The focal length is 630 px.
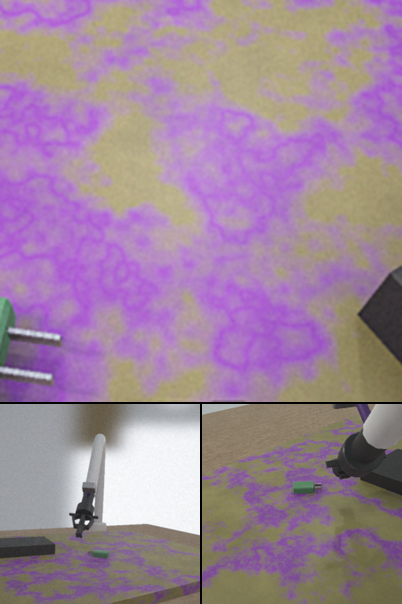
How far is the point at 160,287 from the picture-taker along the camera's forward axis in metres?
0.214

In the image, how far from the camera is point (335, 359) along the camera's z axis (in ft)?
0.680

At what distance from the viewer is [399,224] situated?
0.792 feet

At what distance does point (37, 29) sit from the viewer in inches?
11.03

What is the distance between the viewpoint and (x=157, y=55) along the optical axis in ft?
0.914

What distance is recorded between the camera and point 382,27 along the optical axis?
12.01 inches
